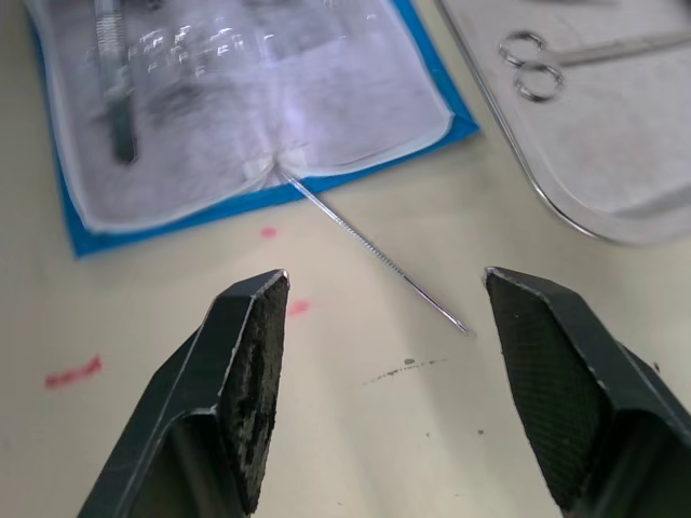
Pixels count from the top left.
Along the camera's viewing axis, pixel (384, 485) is 15.9 cm out.
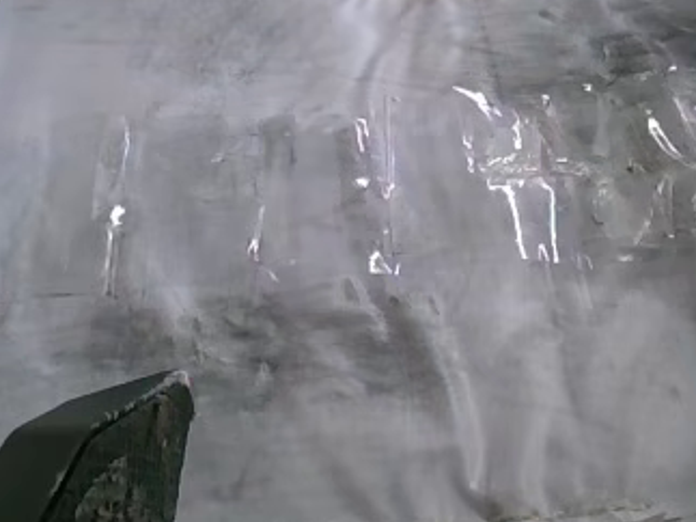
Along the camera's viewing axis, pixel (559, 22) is 14.4 cm out.
